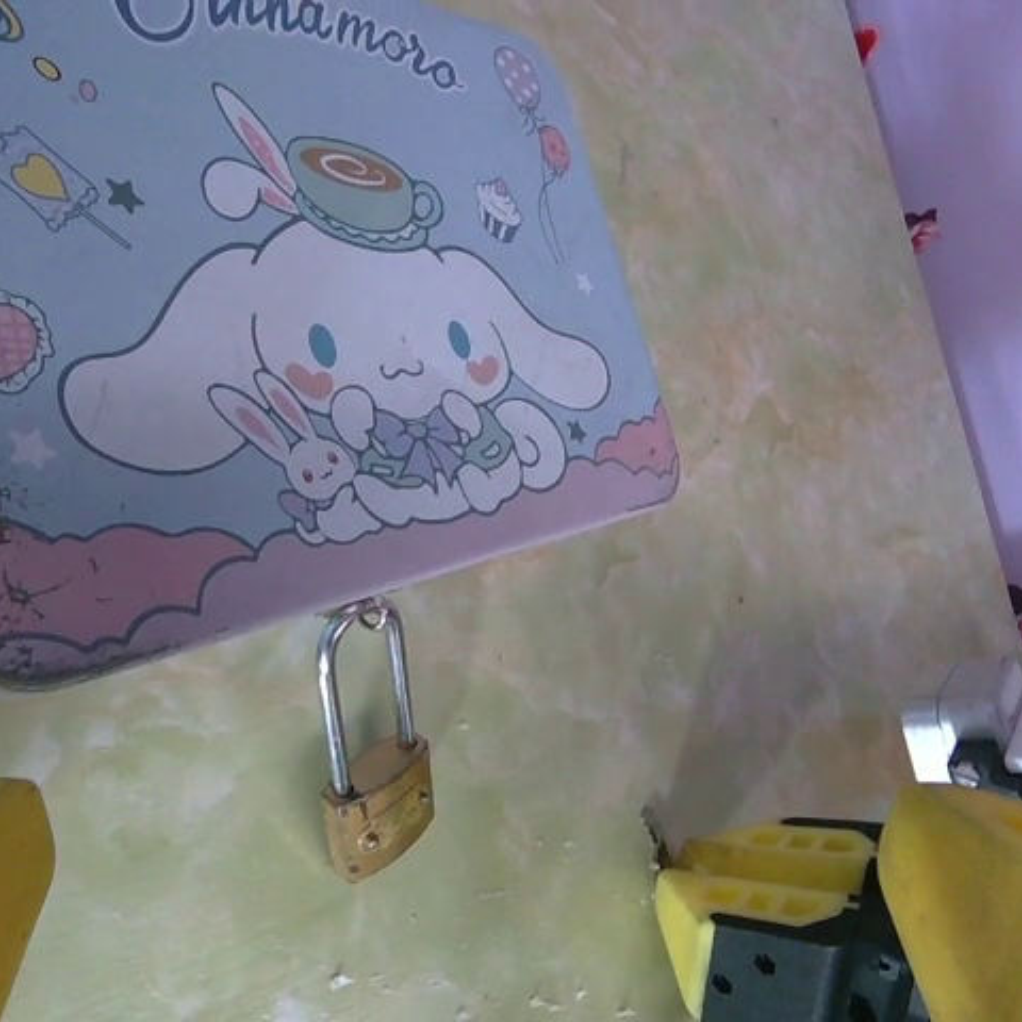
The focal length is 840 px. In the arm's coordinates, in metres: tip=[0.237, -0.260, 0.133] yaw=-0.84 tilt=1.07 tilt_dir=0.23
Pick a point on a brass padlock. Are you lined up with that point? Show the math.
Brass padlock: at (380, 797)
Spot straight below the gripper: (105, 796)
Error right in the image ~ 0.057 m
Error up in the image ~ 0.002 m
Image right, in the arm's axes = (cos(yaw), sin(yaw)) = (cos(-0.84), sin(-0.84)) = (0.667, -0.745)
Image up, in the arm's axes = (-sin(yaw), cos(yaw)) = (0.745, 0.667)
Move = error right * image right + error up * image up = 0.057 * (0.667, -0.745) + 0.002 * (0.745, 0.667) = (0.040, -0.041) m
New position = tip + move = (0.237, -0.260) + (0.040, -0.041) = (0.277, -0.301) m
Length of the move = sqrt(0.040**2 + (-0.041)**2) = 0.057 m
Lined up (within 0.02 m)? 0.057 >= 0.02, so no
